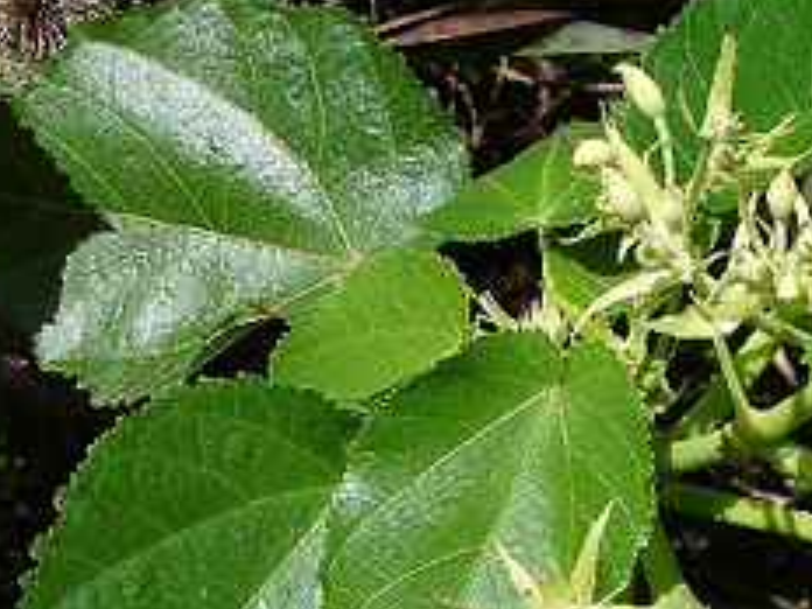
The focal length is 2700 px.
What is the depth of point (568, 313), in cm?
51.4
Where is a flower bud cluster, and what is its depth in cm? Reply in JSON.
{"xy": [677, 211], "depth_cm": 45.5}
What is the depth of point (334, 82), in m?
0.582
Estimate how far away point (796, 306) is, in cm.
46.5
